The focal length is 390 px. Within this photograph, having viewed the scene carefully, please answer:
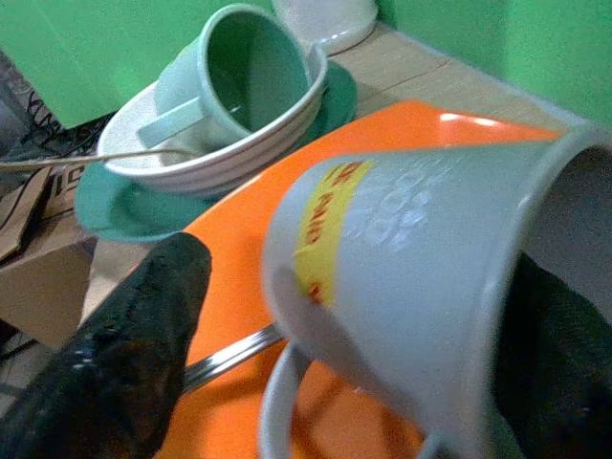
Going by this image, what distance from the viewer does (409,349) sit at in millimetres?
74

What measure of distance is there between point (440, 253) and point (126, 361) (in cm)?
5.8

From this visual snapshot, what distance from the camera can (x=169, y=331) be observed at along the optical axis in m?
0.069

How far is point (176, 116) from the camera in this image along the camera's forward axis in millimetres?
211

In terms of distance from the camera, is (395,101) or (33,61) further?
(33,61)

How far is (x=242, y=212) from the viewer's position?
0.174 metres

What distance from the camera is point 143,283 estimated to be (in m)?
0.072

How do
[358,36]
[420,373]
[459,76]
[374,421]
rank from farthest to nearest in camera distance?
[358,36] > [459,76] > [374,421] > [420,373]

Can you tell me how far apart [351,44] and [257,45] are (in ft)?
0.572

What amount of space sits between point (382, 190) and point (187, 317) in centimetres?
5.5

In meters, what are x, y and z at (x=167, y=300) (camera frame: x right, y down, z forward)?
(-0.026, 0.014, 0.073)

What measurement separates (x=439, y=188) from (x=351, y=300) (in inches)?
1.26

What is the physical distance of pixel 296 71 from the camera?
255 millimetres

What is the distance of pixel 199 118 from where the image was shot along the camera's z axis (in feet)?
0.698

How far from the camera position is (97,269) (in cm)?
26.0

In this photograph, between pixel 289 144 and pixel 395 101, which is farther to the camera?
pixel 395 101

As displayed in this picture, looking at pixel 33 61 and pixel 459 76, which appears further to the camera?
pixel 33 61

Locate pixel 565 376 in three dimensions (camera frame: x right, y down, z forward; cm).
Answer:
(4.2, 2.4, 6.2)

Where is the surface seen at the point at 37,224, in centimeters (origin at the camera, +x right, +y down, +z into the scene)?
(-51.0, -0.2, 72.5)

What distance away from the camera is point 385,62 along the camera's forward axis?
1.144 feet

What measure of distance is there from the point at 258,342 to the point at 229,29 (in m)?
0.195

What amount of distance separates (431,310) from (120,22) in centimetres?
48.5

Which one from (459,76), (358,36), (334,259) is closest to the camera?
(334,259)
